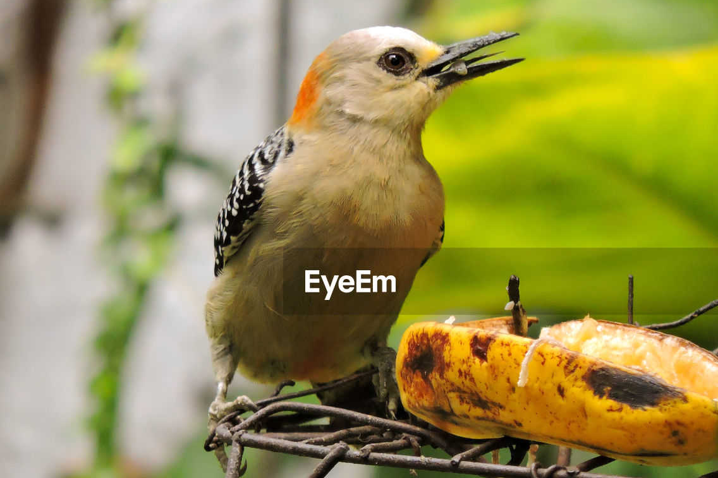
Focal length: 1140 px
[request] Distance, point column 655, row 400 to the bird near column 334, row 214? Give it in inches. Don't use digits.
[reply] Five inches.
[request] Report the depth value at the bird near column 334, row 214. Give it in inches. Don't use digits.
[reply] Twelve inches.
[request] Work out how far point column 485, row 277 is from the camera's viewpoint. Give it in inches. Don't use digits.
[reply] Fifteen inches.
